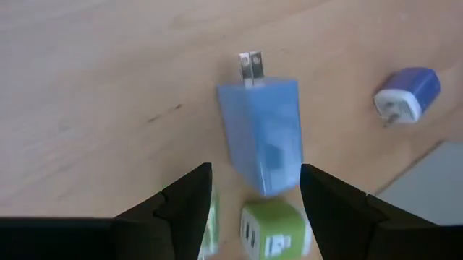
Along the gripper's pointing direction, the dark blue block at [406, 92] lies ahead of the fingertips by 3.0 in.
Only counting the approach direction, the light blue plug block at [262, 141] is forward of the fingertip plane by 0.5 in.
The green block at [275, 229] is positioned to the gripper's right.
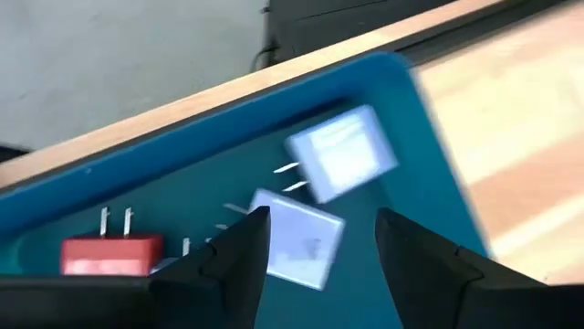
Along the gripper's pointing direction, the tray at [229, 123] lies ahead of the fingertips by 2.2 in.
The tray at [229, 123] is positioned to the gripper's left.
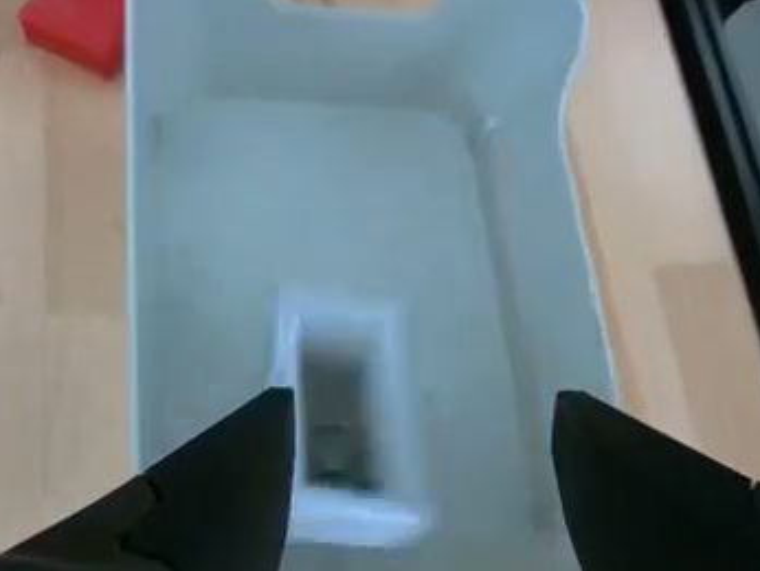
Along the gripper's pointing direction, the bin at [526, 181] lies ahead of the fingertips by 6.1 in.
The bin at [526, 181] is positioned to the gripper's right.
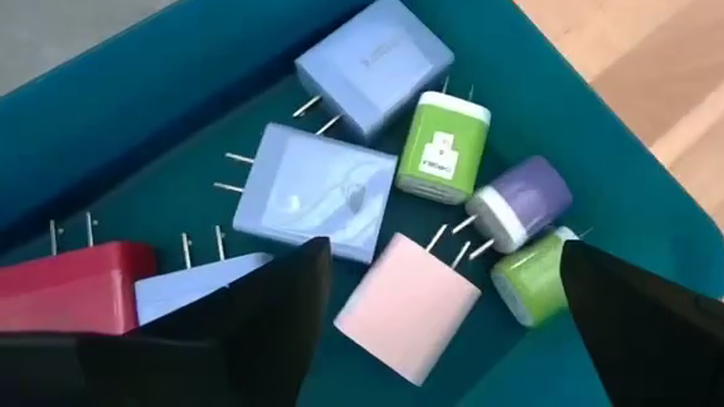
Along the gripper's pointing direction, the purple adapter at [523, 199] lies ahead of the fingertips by 2.4 in.
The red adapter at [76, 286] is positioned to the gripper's left.
